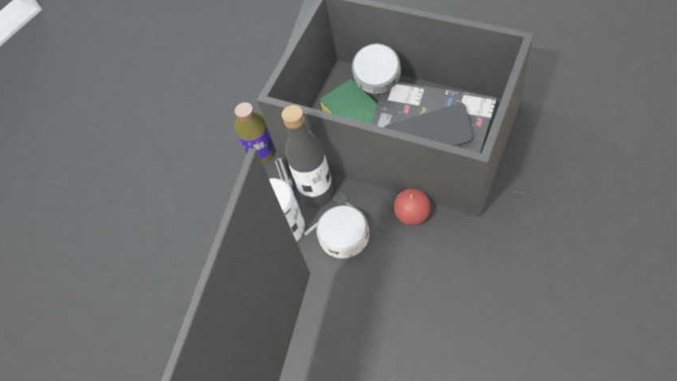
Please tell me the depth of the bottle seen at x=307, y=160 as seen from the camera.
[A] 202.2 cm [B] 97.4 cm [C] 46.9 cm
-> B
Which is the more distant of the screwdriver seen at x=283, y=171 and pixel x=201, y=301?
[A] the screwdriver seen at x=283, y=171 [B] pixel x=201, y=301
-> A
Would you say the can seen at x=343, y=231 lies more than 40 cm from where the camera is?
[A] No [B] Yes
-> B
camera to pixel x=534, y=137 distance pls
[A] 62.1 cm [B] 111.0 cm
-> B
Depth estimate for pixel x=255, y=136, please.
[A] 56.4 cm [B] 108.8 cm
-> B
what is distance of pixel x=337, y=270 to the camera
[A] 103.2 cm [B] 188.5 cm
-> A
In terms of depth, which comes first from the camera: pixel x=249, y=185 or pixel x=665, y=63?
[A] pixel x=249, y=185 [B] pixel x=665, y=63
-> A
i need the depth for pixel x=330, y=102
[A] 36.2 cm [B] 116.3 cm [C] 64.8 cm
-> B
